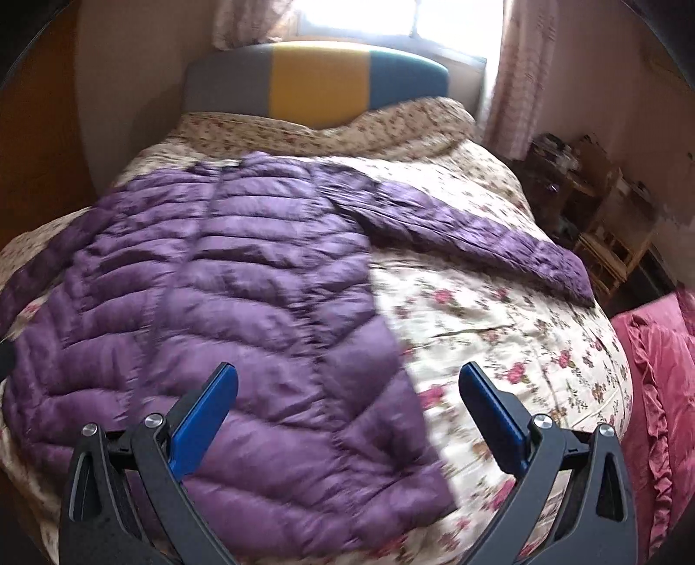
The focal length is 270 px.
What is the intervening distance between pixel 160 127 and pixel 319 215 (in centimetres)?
133.0

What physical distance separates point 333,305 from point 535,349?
236 mm

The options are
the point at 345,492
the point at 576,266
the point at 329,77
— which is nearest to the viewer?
the point at 345,492

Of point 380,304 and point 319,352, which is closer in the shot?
point 319,352

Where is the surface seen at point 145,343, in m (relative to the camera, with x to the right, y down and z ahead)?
(-0.181, 0.045, 0.185)

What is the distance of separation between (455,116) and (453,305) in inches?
39.32

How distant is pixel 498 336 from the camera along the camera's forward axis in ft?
0.85

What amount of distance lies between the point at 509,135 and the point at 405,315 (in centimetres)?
134.7

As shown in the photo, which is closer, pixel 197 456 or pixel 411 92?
pixel 197 456

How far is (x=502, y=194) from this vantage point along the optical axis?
0.70 meters

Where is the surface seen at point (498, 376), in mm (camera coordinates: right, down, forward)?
(147, 82, 224)

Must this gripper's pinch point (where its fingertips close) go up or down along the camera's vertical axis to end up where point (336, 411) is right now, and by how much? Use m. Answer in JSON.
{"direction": "down", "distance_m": 0.048}

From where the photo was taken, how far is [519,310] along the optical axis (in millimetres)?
288

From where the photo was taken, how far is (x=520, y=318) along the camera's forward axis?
0.28m

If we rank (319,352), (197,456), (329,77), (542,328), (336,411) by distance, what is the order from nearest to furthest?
(197,456)
(336,411)
(319,352)
(542,328)
(329,77)

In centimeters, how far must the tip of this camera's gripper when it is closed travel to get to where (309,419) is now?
7.2

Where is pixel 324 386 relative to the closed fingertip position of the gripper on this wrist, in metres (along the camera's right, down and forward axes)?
(-0.019, 0.033, 0.062)

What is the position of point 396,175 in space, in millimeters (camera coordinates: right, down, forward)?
(125, -302, 634)

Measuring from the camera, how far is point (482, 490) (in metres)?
0.14

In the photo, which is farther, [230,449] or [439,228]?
[439,228]

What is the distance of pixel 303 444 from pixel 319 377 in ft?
0.18

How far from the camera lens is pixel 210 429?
79 millimetres

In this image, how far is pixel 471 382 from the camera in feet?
0.31

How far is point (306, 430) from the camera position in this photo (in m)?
0.16

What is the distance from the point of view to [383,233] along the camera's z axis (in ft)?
1.10

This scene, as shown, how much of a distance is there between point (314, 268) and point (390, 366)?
13.4cm

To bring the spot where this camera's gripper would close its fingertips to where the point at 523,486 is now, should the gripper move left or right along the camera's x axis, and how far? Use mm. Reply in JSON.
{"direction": "right", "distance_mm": 39}
